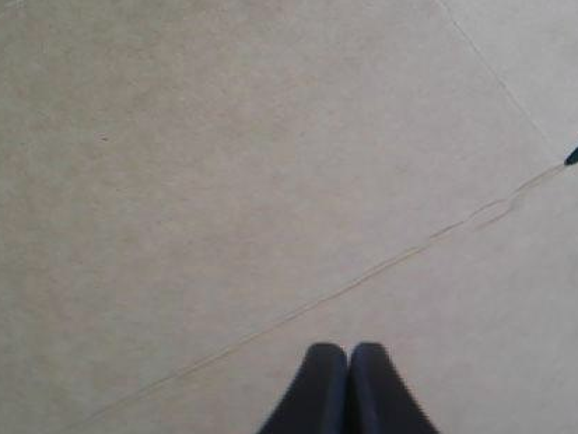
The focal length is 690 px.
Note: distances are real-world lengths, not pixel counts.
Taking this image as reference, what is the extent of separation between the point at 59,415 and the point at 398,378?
154 mm

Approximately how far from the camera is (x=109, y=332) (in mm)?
235

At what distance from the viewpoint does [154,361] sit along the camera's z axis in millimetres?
229

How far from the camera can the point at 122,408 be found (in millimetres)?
223

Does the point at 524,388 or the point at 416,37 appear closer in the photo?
the point at 524,388

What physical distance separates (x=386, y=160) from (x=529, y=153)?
53 millimetres

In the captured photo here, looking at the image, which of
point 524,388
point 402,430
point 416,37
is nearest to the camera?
point 402,430

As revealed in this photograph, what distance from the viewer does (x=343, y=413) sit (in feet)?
0.318

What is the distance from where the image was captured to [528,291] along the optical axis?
227 millimetres

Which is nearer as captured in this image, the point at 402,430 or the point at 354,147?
the point at 402,430

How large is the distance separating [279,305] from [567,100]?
13.7cm

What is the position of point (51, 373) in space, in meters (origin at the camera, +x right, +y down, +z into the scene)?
(-0.076, 0.050, 0.231)

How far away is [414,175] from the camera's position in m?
0.252

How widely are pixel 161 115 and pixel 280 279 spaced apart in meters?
0.087

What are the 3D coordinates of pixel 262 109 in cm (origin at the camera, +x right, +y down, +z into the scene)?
(-1.0, -4.2, 27.3)

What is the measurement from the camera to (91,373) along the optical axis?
0.753 ft

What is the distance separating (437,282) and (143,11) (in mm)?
173

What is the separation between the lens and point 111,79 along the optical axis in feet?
0.944

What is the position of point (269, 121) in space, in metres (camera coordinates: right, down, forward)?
(-0.008, -0.037, 0.270)

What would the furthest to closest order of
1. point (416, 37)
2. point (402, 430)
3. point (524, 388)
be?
1. point (416, 37)
2. point (524, 388)
3. point (402, 430)

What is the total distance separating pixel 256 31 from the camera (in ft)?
0.965
